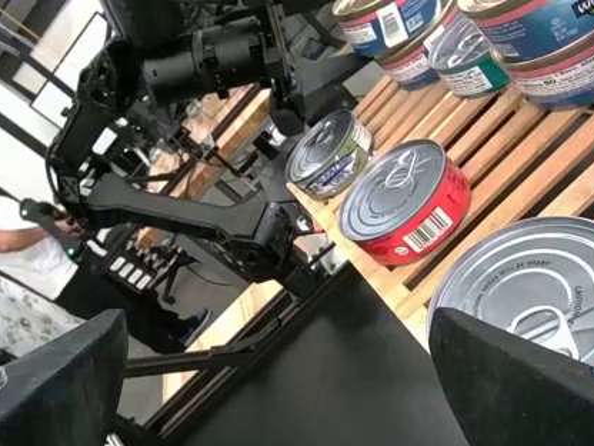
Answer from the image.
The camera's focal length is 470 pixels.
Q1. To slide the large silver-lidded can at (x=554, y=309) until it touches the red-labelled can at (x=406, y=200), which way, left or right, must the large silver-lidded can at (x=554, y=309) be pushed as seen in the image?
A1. left

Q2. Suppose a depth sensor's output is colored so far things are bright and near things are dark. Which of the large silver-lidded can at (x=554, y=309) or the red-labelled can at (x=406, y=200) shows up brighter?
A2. the red-labelled can

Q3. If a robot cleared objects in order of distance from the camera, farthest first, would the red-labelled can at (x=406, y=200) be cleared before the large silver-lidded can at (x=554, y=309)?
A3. yes

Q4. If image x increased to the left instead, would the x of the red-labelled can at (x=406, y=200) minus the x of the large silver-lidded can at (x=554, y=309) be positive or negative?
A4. positive

